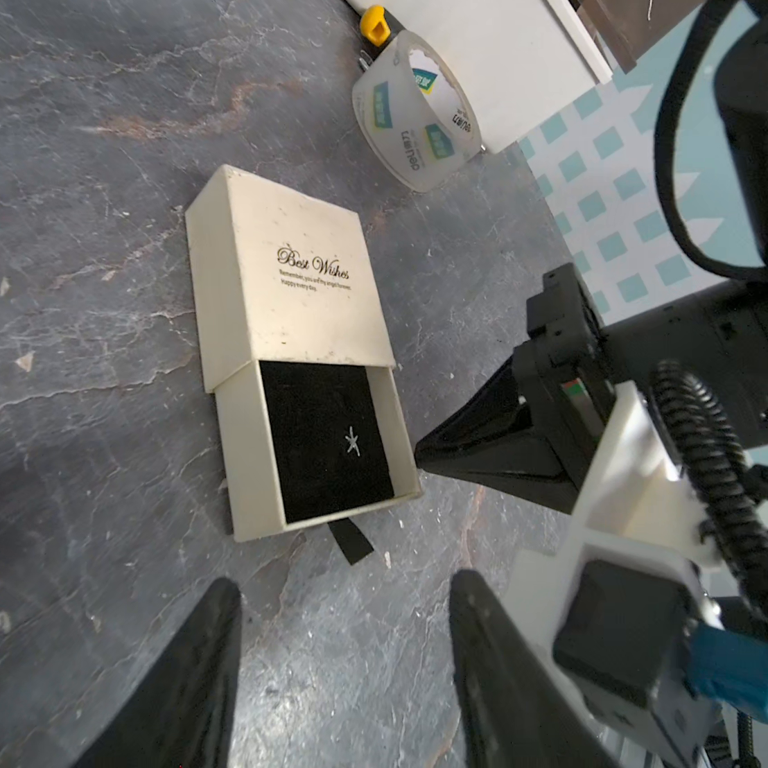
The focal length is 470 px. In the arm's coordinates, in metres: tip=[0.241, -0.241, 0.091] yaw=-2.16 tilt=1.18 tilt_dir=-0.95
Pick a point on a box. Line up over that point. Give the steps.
Box: at (283, 274)
Going straight down, the gripper lands at: (175, 625)
Error right in the picture ~ 0.006 m
Error up in the picture ~ 0.112 m
Picture right, in the arm's axes = (cos(yaw), sin(yaw)) = (cos(-2.16), sin(-2.16)) = (-0.556, -0.831)
Picture up, in the arm's axes = (-sin(yaw), cos(yaw)) = (0.831, -0.556)
Move = error right * picture right + error up * picture up = 0.006 * (-0.556, -0.831) + 0.112 * (0.831, -0.556) = (0.090, -0.067) m
Goal = tip + move = (0.241, -0.241) + (0.090, -0.067) = (0.331, -0.308) m
Distance to move = sqrt(0.090**2 + (-0.067)**2) = 0.112 m
Lined up already (within 0.02 m)? 0.112 >= 0.02, so no
